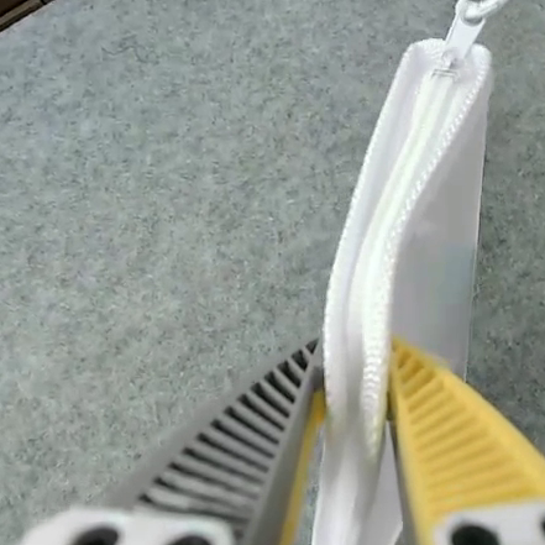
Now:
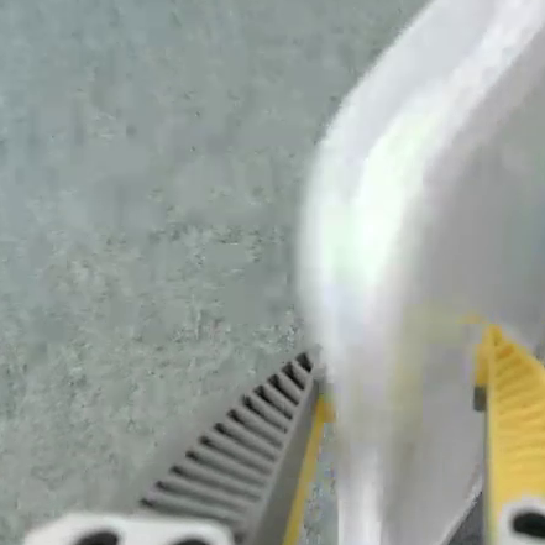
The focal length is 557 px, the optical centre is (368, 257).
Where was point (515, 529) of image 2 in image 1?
on the gripper
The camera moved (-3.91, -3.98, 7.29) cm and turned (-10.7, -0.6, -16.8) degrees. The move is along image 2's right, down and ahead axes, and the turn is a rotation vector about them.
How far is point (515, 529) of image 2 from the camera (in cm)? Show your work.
Same point in image 1: it moves with the camera, so can't triangulate
Estimated depth ≈ 7.5 cm
